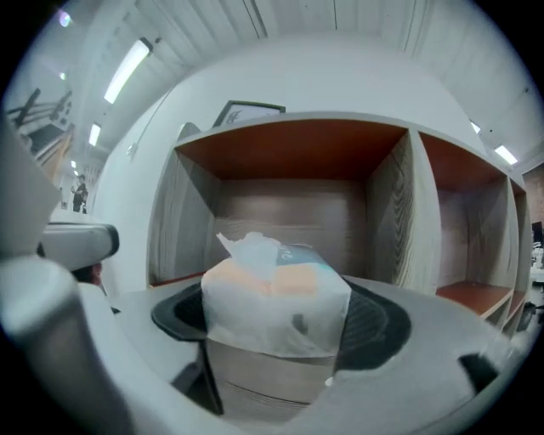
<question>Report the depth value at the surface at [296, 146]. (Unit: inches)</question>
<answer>5.8</answer>
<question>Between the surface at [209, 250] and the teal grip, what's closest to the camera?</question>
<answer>No teal grip visible</answer>
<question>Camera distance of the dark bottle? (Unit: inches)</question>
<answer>No dark bottle in view</answer>
